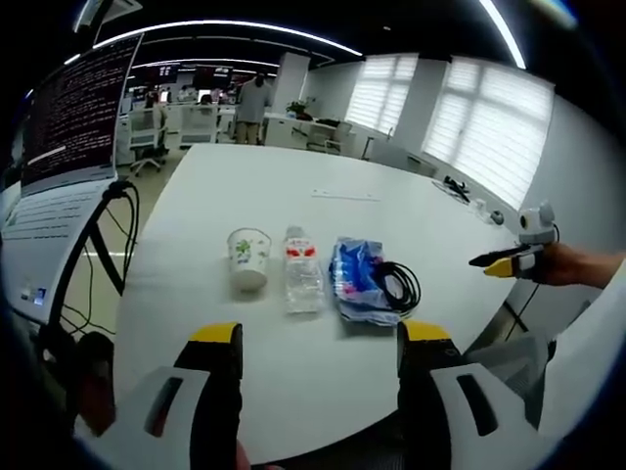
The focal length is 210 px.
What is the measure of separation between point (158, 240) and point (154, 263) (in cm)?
6.6

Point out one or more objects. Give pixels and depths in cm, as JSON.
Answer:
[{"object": "white table", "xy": [293, 186], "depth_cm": 66.9}]

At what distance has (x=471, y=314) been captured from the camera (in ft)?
1.187

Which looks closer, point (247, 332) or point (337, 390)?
point (337, 390)

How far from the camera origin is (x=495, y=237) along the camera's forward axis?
0.916 metres

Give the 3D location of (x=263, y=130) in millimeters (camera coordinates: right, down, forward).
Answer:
(-908, -1662, 2984)

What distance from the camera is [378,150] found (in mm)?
2007

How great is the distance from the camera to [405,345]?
0.077 m

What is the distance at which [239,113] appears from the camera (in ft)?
7.748

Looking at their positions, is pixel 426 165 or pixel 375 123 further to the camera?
pixel 375 123

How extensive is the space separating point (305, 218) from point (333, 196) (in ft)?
0.650

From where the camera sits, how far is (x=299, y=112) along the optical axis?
341.2 centimetres

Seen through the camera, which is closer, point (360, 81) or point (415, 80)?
point (415, 80)

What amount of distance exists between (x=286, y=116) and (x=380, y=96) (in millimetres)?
1984

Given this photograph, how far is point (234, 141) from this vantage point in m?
2.682

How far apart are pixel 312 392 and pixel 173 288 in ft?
0.822

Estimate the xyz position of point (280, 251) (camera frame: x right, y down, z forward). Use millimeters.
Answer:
(-76, 34, 396)

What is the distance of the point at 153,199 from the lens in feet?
5.256
